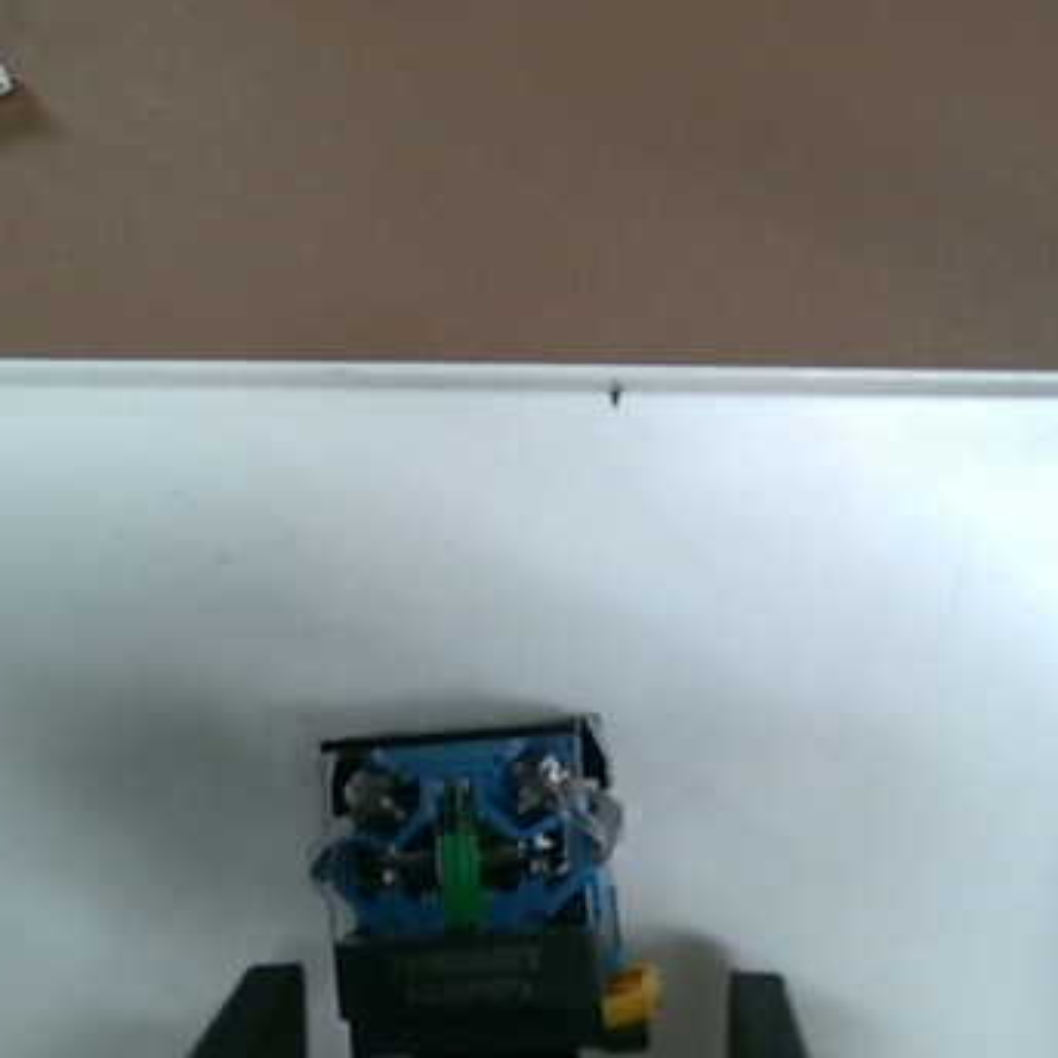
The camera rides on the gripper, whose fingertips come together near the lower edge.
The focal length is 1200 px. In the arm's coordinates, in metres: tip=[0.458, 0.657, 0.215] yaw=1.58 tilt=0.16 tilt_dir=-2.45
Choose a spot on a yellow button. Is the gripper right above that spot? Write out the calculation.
Yellow button: pixel (470, 929)
Where the gripper would land: (521, 1028)
Offset right in the image ≈ -0.004 m
Offset up in the image ≈ 0.018 m
Image right, in the arm's axes = (cos(yaw), sin(yaw)) = (cos(1.58), sin(1.58)) = (-0.009, 1.000)
Image up, in the arm's axes = (-sin(yaw), cos(yaw)) = (-1.000, -0.009)
Move = offset right × image right + offset up × image up = -0.004 × (-0.009, 1.000) + 0.018 × (-1.000, -0.009) = (-0.018, -0.004) m
Goal = tip + move = (0.458, 0.657) + (-0.018, -0.004) = (0.440, 0.653) m
Distance to move = √((-0.018)² + (-0.004)²) = 0.018 m
Lined up (within 0.02 m)? 0.018 < 0.02, so yes
